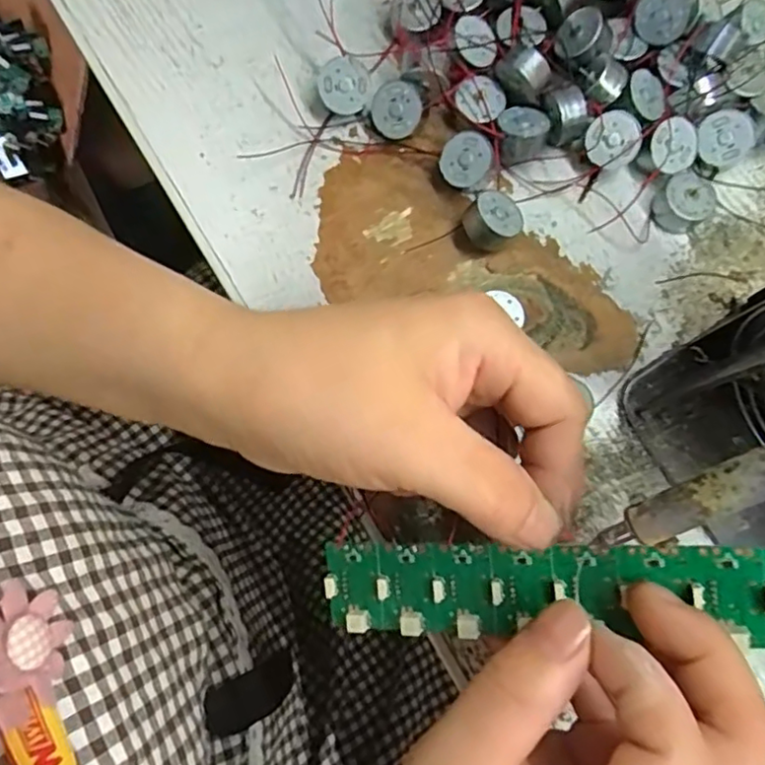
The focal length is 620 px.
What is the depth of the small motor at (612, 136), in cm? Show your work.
Endpoints: (612, 110), (612, 170)
Physical size ≈ 2.7 cm
Size in the image = 170 - 110 = 60 px
Depth = focal length · physical size / size in the image = 620 · 2.7 / 60 = 27.9 cm
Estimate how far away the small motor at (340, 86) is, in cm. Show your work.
Endpoints: (343, 56), (343, 116)
Physical size ≈ 2.8 cm
Size in the image = 116 - 56 = 60 px
Depth = focal length · physical size / size in the image = 620 · 2.8 / 60 = 28.9 cm
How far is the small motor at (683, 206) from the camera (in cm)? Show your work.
Endpoints: (650, 202), (717, 202)
Physical size ≈ 3.0 cm
Size in the image = 717 - 650 = 67 px
Depth = focal length · physical size / size in the image = 620 · 3.0 / 67 = 27.8 cm
